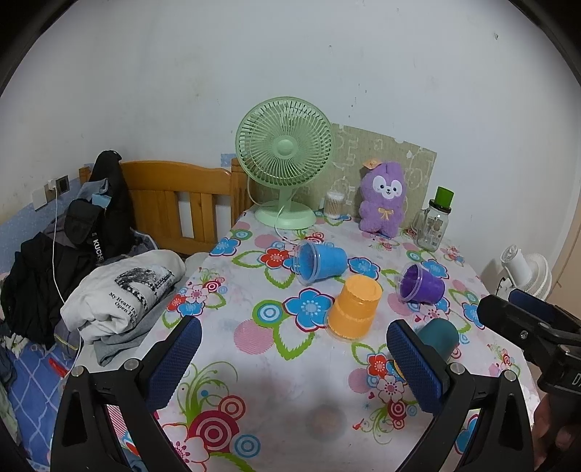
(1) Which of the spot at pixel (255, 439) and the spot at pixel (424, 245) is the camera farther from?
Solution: the spot at pixel (424, 245)
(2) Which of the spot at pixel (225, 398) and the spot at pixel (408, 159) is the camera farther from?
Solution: the spot at pixel (408, 159)
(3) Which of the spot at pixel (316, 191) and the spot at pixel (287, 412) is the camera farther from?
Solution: the spot at pixel (316, 191)
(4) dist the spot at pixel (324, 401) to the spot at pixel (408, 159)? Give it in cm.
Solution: 67.9 cm
